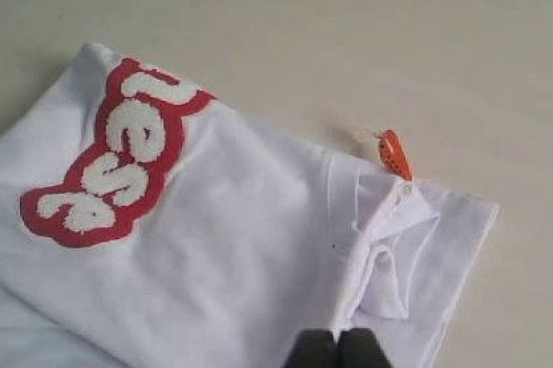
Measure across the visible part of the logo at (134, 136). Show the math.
Physical size ≈ 13.0 cm
Edge pixels: (59, 242), (175, 79)
Size in the image = √((175 − 59)² + (242 − 79)²) = 200 px
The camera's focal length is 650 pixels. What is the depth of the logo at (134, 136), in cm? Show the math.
Depth = focal length × physical size ÷ size in the image = 650 × 13.0 ÷ 200 = 42.2 cm
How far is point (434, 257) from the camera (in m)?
0.394
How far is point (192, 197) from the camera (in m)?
0.404
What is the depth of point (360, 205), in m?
0.378
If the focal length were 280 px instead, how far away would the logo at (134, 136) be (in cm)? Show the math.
Depth = focal length × physical size ÷ size in the image = 280 × 13.0 ÷ 200 = 18.2 cm
